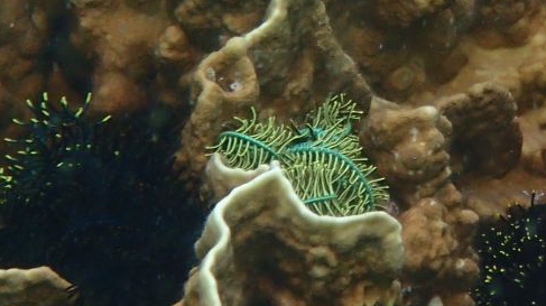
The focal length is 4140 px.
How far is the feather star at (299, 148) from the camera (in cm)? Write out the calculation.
Edge pixels: (214, 153), (365, 154)
Real span ≈ 8.3 cm
Span in pixels = √((365 − 214)² + (154 − 153)²) = 151 px
Distance from the camera = focal length × real span / span in pixels = 4140 × 8.3 / 151 = 227.6 cm
